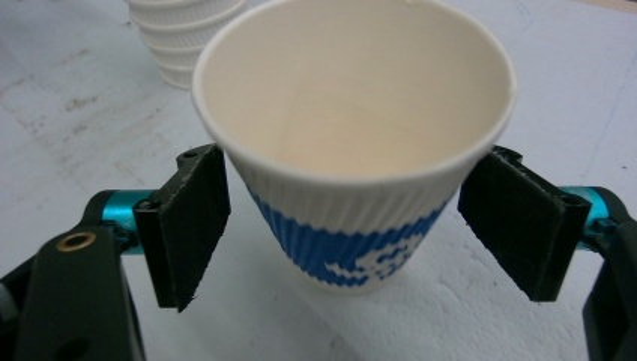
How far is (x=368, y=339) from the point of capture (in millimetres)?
124

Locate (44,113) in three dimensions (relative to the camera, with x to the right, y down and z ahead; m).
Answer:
(-0.191, -0.046, 0.226)

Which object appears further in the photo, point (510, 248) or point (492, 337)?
point (492, 337)

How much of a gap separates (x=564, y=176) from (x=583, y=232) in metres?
0.112

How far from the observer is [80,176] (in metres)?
0.186

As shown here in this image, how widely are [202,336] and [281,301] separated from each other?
3.4 centimetres

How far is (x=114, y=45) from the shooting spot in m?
0.279

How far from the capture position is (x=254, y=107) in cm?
9.6

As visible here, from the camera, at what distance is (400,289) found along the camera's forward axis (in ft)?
0.443

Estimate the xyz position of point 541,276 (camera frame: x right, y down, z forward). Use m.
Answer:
(0.053, 0.023, 0.077)

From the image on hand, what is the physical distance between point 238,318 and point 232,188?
67mm

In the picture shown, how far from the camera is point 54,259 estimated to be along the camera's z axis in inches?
2.35

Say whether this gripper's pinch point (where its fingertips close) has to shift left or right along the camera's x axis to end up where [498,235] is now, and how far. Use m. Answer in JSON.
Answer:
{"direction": "right", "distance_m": 0.040}

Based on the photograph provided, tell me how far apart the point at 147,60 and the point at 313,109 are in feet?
0.699

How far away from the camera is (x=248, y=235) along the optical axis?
0.510 ft

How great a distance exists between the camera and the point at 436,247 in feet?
0.477

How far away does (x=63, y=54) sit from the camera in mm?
275

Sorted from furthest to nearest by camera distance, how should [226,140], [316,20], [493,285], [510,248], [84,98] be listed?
[84,98]
[493,285]
[316,20]
[510,248]
[226,140]

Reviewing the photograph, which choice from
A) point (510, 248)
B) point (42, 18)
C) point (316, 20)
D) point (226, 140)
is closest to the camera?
point (226, 140)

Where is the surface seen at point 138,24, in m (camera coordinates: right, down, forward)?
(-0.113, -0.098, 0.204)

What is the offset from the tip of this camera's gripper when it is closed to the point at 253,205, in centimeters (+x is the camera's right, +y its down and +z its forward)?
(-4.2, 0.6, 5.4)

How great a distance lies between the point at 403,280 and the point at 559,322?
0.059 meters

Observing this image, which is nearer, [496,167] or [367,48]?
[496,167]

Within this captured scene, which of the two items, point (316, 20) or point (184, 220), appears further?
point (316, 20)

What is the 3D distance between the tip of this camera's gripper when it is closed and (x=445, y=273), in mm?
61

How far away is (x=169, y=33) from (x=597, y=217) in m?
0.221

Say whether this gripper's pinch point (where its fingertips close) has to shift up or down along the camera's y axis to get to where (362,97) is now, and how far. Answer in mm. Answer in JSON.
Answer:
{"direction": "up", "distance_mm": 34}
